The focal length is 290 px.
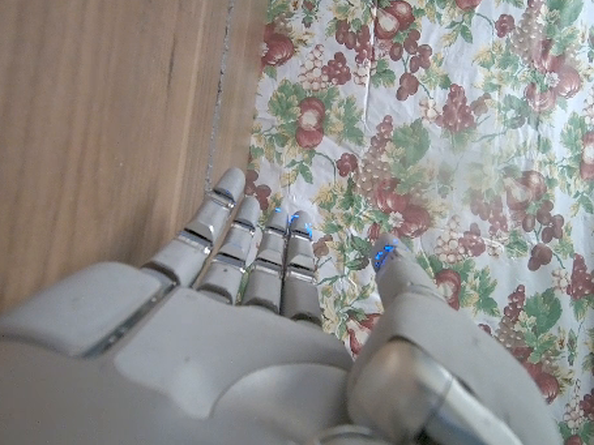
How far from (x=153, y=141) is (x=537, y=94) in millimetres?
749

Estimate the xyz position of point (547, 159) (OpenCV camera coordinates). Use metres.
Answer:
(0.518, -0.119, 0.603)

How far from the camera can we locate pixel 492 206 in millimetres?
593

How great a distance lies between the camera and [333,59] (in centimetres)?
60.3

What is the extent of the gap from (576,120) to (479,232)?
0.990 feet

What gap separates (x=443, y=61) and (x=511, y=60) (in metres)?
0.142

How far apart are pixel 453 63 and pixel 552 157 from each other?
10.77 inches

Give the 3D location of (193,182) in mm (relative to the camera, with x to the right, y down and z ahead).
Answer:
(-93, -33, 266)

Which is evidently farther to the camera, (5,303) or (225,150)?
(225,150)

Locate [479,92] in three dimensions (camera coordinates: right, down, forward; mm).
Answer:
(374, -245, 604)

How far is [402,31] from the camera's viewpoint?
608mm

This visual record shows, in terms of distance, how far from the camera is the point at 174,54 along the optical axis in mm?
197

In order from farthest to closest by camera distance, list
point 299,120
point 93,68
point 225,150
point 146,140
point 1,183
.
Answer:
point 299,120, point 225,150, point 146,140, point 93,68, point 1,183

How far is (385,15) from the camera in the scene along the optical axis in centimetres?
61.0

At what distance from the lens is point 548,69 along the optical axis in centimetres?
61.2

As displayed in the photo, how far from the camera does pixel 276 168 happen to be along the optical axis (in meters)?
0.584

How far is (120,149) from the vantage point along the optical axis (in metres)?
0.148

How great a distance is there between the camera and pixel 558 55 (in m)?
0.614

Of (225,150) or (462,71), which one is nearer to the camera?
(225,150)

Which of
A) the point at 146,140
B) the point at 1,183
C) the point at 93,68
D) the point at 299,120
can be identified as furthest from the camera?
the point at 299,120

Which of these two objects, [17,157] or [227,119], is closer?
[17,157]

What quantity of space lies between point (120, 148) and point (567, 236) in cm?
79.0

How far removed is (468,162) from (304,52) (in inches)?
15.33
